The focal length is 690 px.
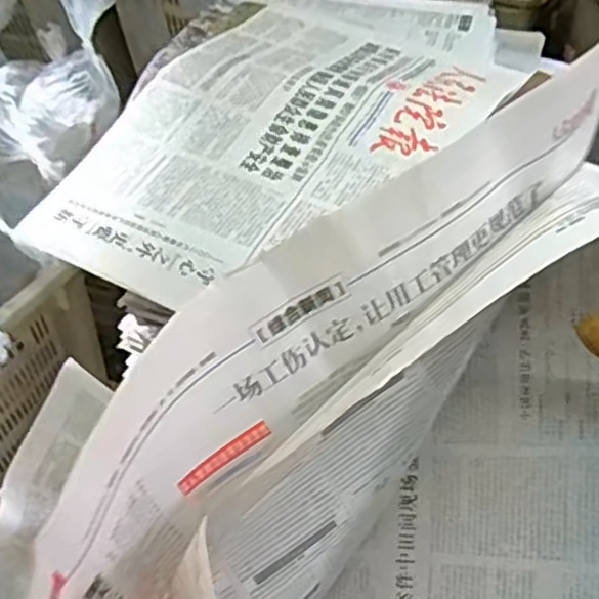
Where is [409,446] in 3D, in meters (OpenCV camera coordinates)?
(0.061, 0.082, 0.368)

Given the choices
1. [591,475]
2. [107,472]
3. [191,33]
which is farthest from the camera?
[191,33]

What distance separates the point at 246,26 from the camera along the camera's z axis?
74.7 cm

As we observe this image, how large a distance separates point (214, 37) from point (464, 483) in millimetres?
495

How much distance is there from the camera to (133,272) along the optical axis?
0.535m

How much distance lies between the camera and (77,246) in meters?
0.552

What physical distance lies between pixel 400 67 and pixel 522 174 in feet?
1.213

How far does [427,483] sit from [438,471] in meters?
0.011

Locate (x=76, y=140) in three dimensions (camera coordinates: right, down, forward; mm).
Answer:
(-272, -183, 956)

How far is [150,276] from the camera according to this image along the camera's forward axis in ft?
1.748

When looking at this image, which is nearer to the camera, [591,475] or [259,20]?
[591,475]

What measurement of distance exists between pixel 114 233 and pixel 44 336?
0.562 meters

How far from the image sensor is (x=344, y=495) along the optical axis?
1.173ft

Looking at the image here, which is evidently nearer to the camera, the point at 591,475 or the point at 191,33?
the point at 591,475

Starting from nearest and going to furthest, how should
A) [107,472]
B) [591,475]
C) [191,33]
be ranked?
[107,472] → [591,475] → [191,33]

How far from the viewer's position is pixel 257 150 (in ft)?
1.964

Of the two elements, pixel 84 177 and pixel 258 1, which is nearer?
pixel 84 177

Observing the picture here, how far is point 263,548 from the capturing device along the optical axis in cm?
34.6

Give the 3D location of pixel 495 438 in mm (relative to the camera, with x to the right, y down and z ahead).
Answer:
(123, 88, 415)

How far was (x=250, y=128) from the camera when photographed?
0.612m

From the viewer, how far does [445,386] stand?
0.363 metres

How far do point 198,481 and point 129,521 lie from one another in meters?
0.042

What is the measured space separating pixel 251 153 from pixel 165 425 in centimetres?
33.2
